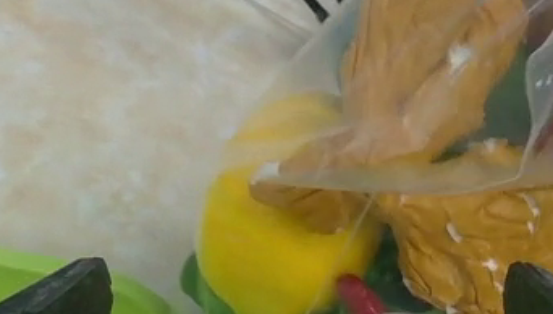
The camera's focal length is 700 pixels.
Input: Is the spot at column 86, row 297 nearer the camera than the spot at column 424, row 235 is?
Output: Yes.
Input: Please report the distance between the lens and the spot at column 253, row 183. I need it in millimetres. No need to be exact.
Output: About 227 mm.
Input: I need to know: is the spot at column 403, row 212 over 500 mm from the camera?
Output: No.
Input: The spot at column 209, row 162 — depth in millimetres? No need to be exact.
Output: About 452 mm.
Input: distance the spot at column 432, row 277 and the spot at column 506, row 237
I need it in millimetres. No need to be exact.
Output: About 25 mm.
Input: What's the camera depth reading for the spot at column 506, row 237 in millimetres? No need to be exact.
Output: About 196 mm.
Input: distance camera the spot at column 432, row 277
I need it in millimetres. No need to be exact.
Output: About 206 mm.
